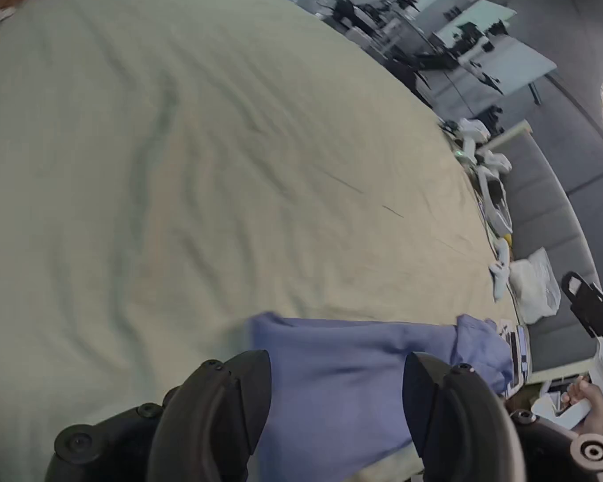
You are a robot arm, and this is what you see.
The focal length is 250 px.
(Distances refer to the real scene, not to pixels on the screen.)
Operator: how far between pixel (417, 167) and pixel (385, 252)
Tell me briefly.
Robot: About 304 mm.
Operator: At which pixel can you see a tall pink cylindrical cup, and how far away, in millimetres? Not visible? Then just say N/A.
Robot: N/A
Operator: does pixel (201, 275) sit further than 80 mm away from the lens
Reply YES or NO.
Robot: YES
